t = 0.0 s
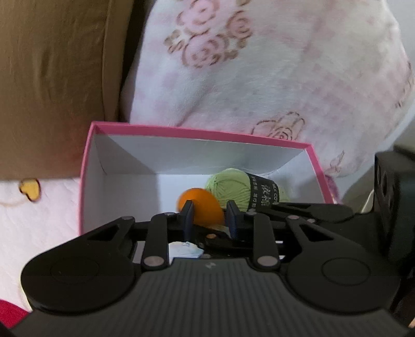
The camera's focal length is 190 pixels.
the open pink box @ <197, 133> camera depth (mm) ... 196
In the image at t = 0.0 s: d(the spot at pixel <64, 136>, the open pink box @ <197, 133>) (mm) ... 142
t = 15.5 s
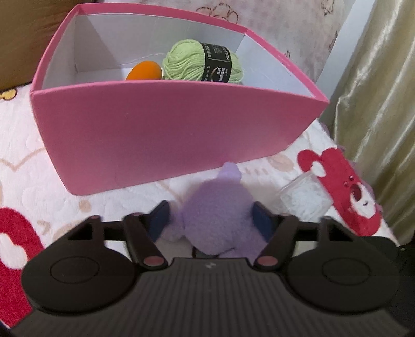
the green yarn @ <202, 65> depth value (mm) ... 232
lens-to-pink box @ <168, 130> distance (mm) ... 127
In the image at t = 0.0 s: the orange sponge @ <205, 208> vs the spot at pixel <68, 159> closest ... orange sponge @ <205, 208>
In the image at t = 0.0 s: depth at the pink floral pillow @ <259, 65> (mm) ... 161
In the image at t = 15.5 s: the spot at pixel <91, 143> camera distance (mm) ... 102
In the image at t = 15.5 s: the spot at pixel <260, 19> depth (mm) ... 280
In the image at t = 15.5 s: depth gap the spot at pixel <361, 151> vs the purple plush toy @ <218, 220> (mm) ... 426
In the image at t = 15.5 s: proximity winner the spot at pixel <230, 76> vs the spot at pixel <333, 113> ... spot at pixel <230, 76>
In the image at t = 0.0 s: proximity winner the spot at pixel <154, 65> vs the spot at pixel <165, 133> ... spot at pixel <154, 65>
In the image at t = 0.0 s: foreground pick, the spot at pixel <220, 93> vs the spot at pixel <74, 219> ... spot at pixel <220, 93>
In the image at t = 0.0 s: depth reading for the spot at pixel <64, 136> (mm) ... 159
